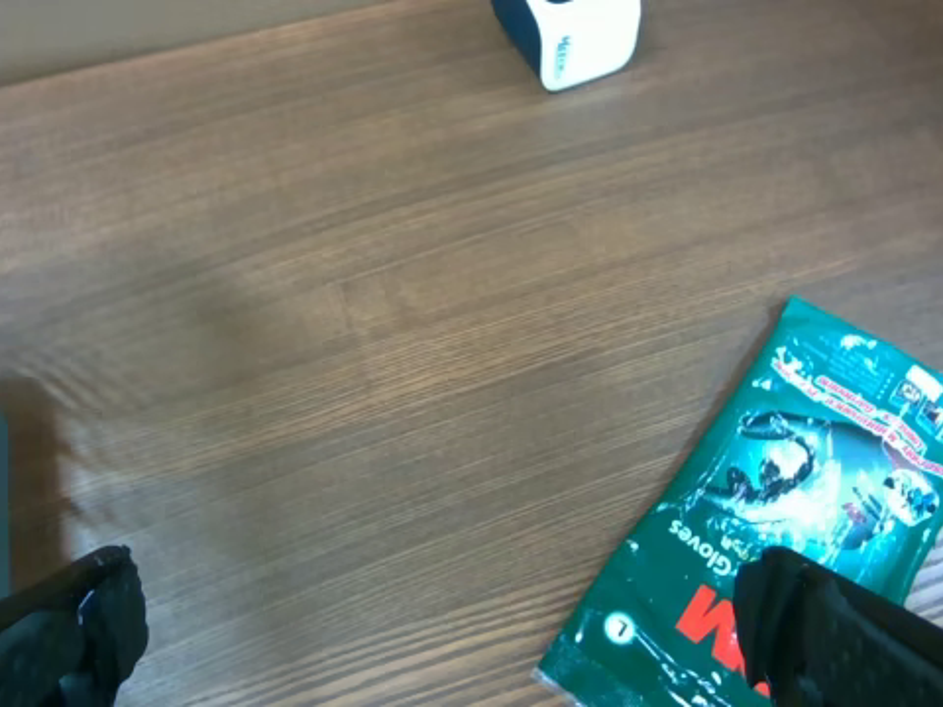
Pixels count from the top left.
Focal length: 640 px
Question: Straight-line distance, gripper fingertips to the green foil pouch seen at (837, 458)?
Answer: My estimate: 35.4 cm.

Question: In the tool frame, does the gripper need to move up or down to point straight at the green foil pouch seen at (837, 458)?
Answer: It's down in the gripper's frame.

